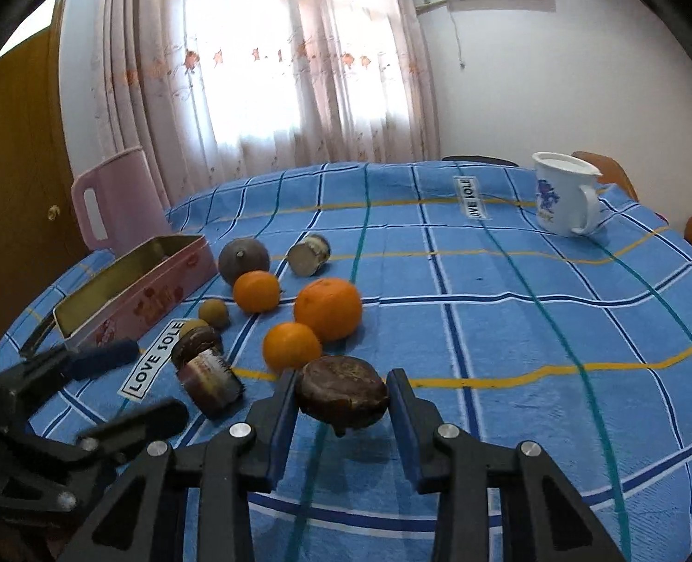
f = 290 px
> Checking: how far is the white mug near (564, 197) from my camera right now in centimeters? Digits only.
26.4
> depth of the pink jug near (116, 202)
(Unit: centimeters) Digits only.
39.6
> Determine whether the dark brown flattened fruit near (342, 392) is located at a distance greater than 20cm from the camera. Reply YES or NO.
NO.
